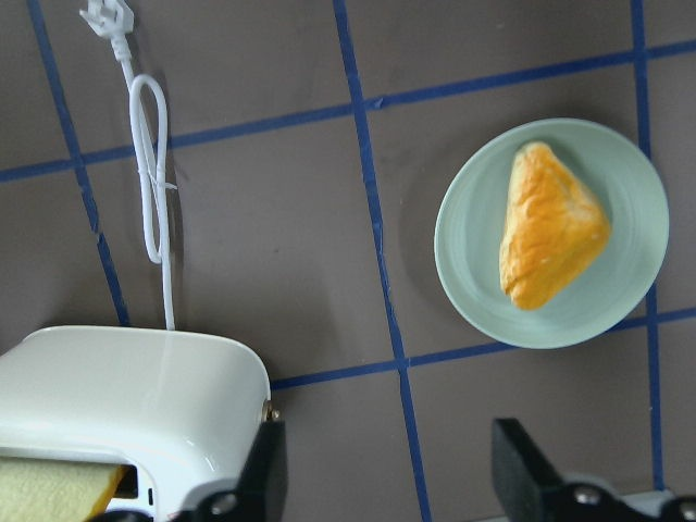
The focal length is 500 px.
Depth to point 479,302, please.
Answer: 45.4 cm.
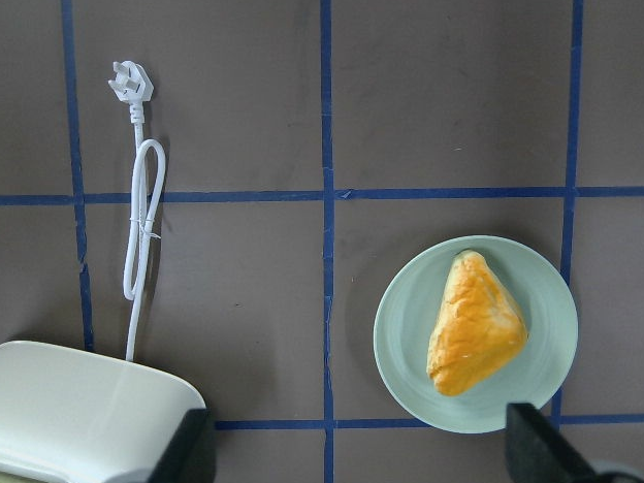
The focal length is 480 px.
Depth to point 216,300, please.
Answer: 48.4 cm.
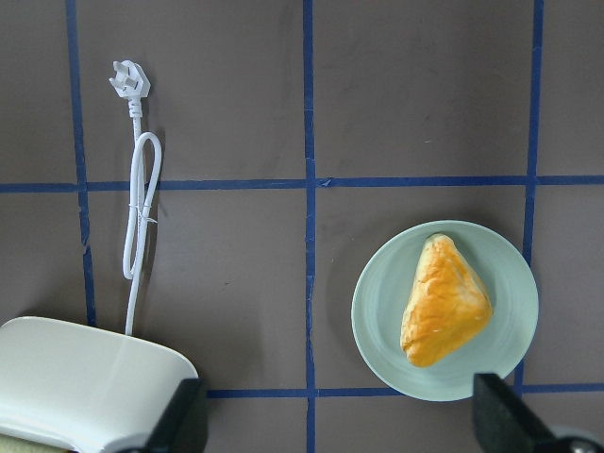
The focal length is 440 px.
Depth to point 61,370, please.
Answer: 39.2 cm.
